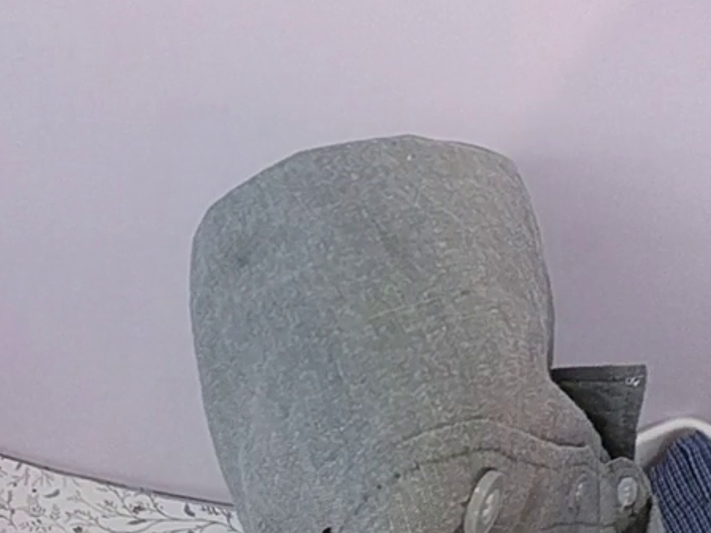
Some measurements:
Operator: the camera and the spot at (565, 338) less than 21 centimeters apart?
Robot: nope
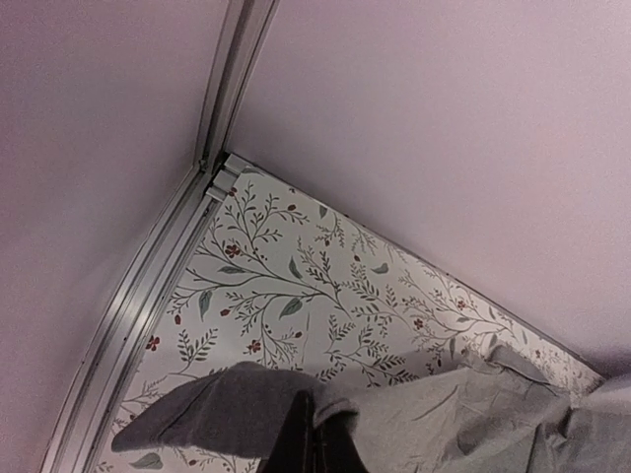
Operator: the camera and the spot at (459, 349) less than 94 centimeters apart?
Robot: yep
